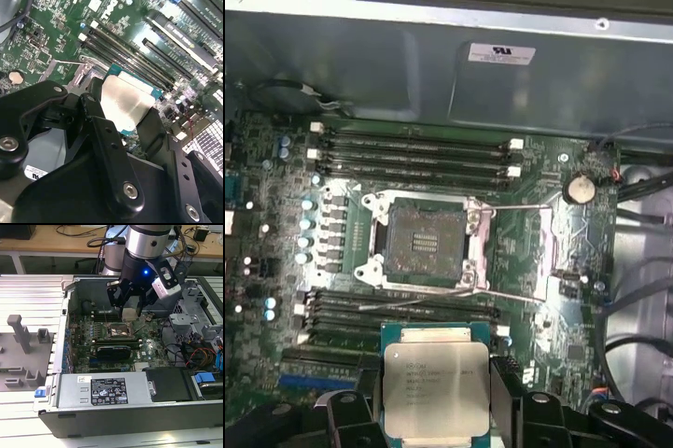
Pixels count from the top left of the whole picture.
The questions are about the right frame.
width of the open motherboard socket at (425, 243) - 8.6 cm
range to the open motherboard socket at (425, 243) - 28.1 cm
